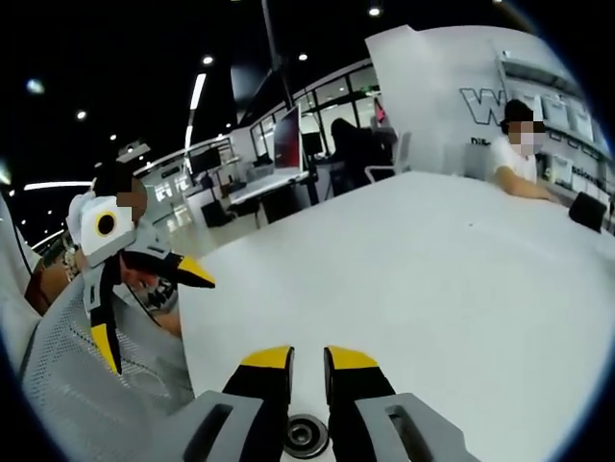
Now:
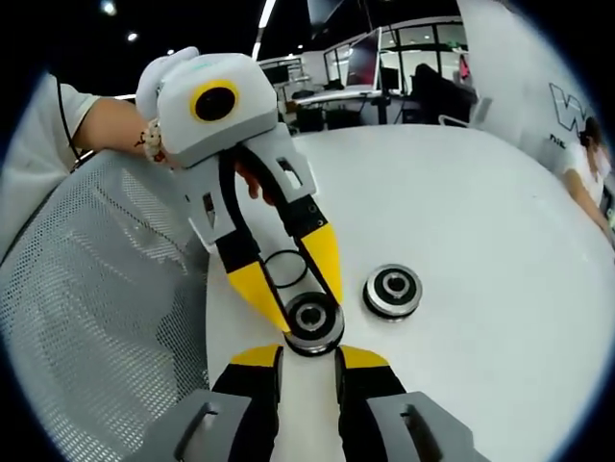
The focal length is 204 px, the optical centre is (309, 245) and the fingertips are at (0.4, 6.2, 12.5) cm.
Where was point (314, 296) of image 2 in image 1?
[297, 418]
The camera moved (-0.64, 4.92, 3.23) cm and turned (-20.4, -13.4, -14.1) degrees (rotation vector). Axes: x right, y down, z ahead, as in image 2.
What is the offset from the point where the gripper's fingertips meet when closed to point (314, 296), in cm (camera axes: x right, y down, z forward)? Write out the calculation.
In image 1: (297, 418)
Lens distortion: too large to triangulate
Depth ≈ 13.6 cm
Right of the camera = (x − centre x) × depth ÷ focal length = (314 − 309) × 13.6 ÷ 204 = 0.3 cm
Down from the camera = (y − centre y) × depth ÷ focal length = (296 − 245) × 13.6 ÷ 204 = 3.4 cm
From the fingertips = (right, down, depth) − fingertips = (0.3, 3.4, 13.6) − (0.4, 6.2, 12.5) = (-0.1, -2.8, 1.1) cm
Between the fingers? no
